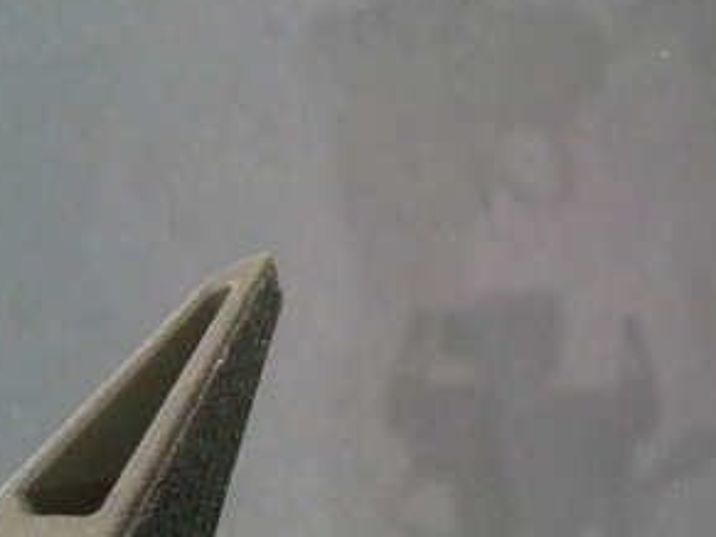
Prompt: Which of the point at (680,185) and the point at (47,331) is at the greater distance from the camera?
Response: point at (47,331)

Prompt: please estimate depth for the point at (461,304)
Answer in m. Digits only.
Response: 0.400

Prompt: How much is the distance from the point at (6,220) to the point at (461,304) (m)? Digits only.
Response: 0.232

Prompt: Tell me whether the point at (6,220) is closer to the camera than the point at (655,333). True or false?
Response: false

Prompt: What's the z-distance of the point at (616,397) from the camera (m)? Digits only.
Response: 0.385

